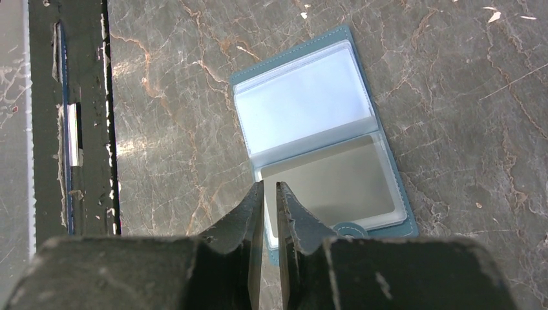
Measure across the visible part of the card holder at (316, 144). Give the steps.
Actual size ≈ 14.0 cm
Opposite edges: (298, 45), (339, 226)
Size in pixels = sqrt((339 - 298)^2 + (226 - 45)^2) = 186 px
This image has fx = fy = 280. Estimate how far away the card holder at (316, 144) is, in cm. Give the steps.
Depth = focal length * actual size / size in pixels = 280 * 14.0 / 186 = 21.1 cm
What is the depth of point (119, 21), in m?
0.293
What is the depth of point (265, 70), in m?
0.221
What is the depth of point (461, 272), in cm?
3.1
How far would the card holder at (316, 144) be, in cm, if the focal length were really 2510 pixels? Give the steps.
Depth = focal length * actual size / size in pixels = 2510 * 14.0 / 186 = 188.9 cm
